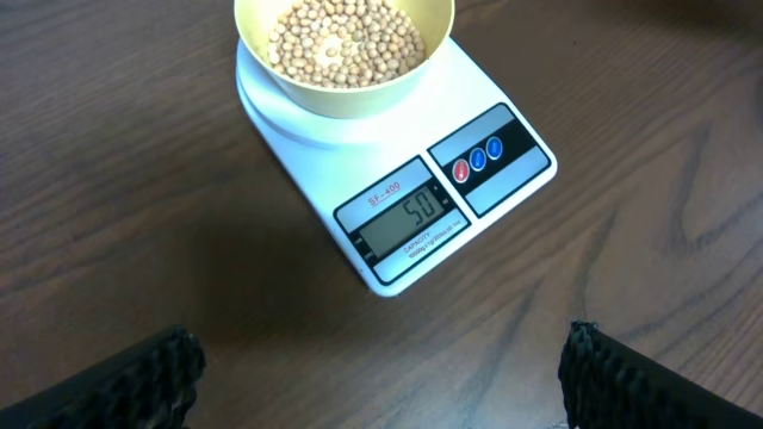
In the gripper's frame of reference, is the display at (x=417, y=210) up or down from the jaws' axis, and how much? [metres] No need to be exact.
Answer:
down: 0.03
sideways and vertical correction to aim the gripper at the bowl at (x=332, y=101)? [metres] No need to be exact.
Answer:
left: 0.03 and up: 0.03
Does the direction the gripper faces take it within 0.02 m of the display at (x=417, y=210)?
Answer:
nope
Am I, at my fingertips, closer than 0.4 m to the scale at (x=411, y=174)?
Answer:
yep
